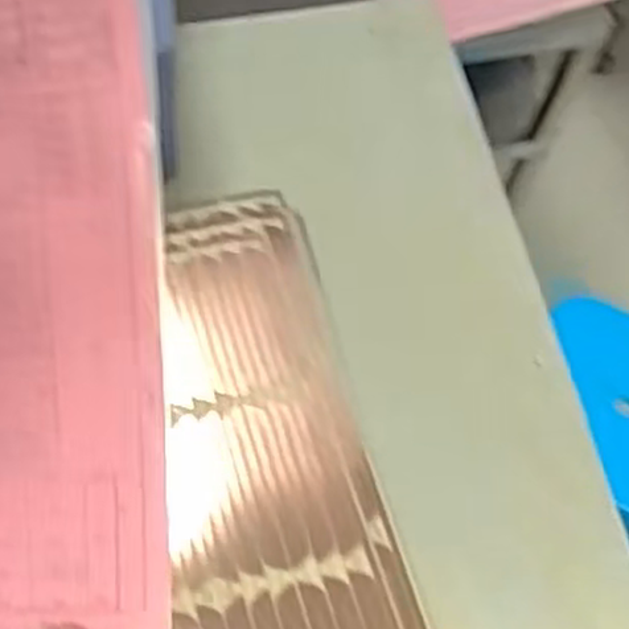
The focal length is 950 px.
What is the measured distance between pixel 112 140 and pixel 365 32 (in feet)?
2.711

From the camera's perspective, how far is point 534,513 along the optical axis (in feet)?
2.975

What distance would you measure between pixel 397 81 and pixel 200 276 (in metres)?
0.393

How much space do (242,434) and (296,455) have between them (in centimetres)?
4.8

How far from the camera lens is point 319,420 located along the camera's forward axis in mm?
792

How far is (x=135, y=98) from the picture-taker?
379mm

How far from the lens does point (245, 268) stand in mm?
885

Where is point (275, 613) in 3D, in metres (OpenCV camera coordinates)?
(-0.028, 0.224, 0.692)

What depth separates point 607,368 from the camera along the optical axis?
1331 mm

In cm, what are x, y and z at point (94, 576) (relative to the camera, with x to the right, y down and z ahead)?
(-8.8, 10.5, 36.5)

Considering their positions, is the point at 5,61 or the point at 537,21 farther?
the point at 537,21

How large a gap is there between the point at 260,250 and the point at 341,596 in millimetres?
336

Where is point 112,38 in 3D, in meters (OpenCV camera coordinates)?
(-0.077, -0.103, 0.371)

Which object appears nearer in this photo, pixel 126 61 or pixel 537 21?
pixel 126 61

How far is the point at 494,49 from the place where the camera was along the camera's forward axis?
1.327 metres

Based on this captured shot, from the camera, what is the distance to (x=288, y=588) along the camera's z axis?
704 mm

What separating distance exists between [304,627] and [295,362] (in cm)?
22.7

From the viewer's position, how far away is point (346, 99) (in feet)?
3.779

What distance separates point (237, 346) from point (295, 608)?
23.4cm

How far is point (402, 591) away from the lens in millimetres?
720
